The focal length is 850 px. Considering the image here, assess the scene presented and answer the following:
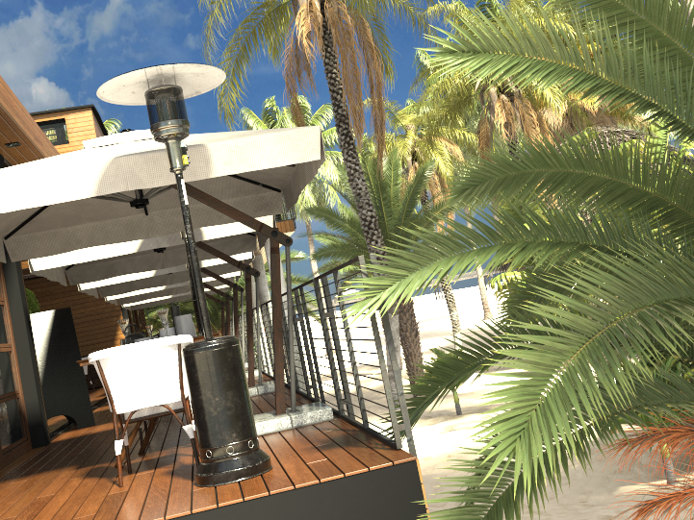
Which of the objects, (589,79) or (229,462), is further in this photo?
(229,462)

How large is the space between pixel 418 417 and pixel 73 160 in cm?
262

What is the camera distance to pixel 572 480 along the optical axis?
415 inches

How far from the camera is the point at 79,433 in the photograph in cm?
910

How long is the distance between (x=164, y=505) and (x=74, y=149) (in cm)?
1901

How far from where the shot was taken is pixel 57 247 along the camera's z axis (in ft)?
23.6

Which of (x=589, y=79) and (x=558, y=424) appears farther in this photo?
(x=589, y=79)

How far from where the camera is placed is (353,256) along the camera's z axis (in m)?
22.1

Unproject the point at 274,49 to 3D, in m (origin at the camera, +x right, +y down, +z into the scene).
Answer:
(-1.97, -5.74, 23.03)

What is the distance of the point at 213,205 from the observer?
6243 mm

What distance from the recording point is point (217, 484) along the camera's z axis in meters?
4.32

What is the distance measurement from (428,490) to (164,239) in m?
5.19

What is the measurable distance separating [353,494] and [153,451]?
2709mm

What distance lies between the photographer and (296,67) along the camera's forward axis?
69.6 ft

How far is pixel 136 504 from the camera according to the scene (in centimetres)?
429

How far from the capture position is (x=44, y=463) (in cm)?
688

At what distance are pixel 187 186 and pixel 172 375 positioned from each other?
170 cm

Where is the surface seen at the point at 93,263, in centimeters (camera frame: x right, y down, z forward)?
(-311, 4, 1049)

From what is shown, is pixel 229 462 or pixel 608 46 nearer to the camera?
pixel 608 46

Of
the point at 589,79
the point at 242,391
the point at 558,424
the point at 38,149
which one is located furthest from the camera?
the point at 38,149

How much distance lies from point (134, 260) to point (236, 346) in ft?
21.2

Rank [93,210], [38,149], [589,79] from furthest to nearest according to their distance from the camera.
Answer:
[38,149] → [93,210] → [589,79]

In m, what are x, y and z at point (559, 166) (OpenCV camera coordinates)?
(1.30, -0.57, 5.18)
